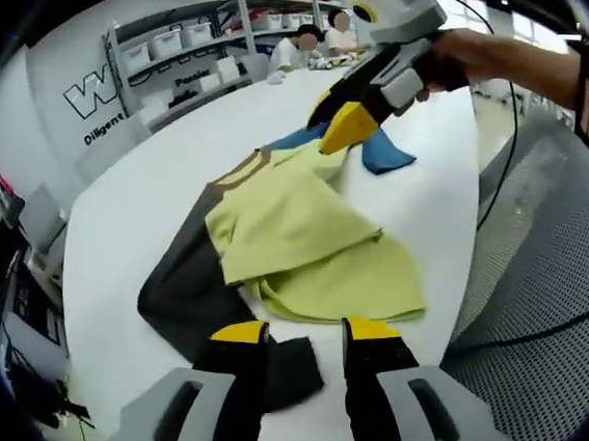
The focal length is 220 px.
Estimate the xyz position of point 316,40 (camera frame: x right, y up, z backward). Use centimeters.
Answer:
(16.1, 158.4, -145.9)

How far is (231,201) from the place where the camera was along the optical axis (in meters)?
0.270

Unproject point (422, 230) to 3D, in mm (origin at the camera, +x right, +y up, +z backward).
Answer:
(140, -11, -214)

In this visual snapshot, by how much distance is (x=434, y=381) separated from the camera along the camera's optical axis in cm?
4.6

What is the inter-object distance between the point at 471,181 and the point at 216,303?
14.85 inches

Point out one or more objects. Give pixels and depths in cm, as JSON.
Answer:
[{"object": "black sleeve", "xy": [184, 294], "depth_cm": 20.3}, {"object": "blue sleeve", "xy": [381, 155], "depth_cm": 32.0}, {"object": "white table", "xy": [137, 191], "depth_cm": 42.8}, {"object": "sweatshirt", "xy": [303, 243], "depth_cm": 20.2}]

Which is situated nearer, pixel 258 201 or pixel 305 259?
pixel 305 259

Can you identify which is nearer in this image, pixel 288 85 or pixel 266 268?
pixel 266 268

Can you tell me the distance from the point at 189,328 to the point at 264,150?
0.324 meters

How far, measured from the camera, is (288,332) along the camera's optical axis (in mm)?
170

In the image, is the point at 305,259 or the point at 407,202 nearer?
the point at 305,259

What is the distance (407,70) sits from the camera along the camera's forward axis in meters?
0.113

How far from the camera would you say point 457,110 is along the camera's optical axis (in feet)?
1.518

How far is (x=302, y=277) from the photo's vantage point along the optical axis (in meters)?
0.201

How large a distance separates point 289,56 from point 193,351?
6.604 ft

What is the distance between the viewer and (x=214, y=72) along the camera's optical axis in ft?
6.679

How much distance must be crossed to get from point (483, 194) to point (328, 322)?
0.958 feet

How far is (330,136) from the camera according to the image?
0.155 m
